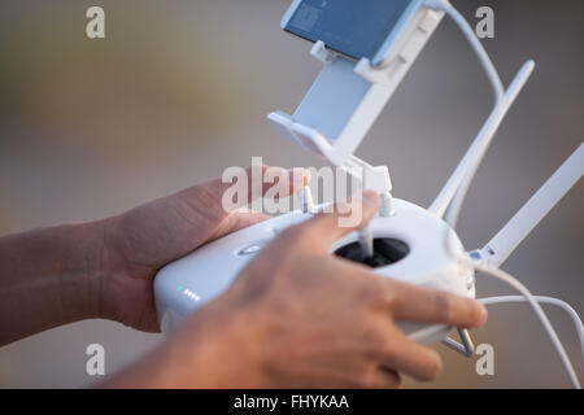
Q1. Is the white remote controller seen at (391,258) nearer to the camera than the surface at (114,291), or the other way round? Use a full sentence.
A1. Between the white remote controller seen at (391,258) and the surface at (114,291), the nearer to the camera turns out to be the white remote controller seen at (391,258).

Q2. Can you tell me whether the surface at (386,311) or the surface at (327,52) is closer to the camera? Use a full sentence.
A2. Comparing how far the surface at (386,311) and the surface at (327,52) are from the camera, the nearer is the surface at (386,311).

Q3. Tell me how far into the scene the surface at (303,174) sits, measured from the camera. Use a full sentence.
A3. The range from the camera to the surface at (303,174) is 69.4 centimetres.

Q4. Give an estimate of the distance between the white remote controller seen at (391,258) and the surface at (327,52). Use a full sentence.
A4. Measured in 3D, the distance from the white remote controller seen at (391,258) to the surface at (327,52) is 12.8 centimetres.

